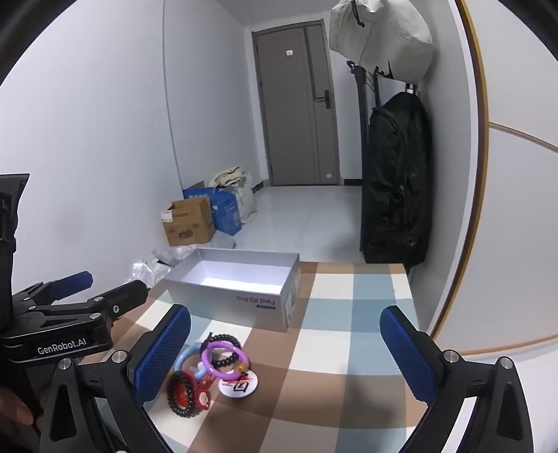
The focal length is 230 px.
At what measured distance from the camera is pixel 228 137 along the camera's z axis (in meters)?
1.974

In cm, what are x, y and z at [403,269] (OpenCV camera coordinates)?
(21.0, 7.1, 34.0)

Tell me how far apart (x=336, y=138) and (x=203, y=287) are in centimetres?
240.5

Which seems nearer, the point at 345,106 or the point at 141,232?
the point at 141,232

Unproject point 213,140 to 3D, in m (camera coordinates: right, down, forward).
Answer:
(-0.540, -0.716, 1.751)

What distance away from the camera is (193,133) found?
1.490m

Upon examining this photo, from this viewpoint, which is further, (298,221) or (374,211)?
(298,221)

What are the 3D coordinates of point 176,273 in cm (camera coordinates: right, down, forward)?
(-16.0, 7.2, 32.6)

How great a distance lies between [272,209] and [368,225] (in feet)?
4.822

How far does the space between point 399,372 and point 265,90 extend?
276.3 centimetres

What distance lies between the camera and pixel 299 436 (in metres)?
0.136

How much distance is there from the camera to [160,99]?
1.125 m

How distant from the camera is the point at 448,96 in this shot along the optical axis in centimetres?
27.7

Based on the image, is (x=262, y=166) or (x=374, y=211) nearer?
(x=374, y=211)

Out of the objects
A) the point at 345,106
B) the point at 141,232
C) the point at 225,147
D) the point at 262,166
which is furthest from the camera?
the point at 262,166

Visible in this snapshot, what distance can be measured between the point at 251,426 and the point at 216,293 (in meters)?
0.165

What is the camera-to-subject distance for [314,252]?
1.259 m

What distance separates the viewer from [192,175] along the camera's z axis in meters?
1.535

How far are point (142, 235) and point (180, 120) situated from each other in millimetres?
804

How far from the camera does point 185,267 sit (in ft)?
1.135

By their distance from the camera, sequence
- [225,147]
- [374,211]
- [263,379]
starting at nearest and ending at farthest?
[263,379] → [374,211] → [225,147]

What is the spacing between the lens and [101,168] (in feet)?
2.739

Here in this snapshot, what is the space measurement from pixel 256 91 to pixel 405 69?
93.51 inches
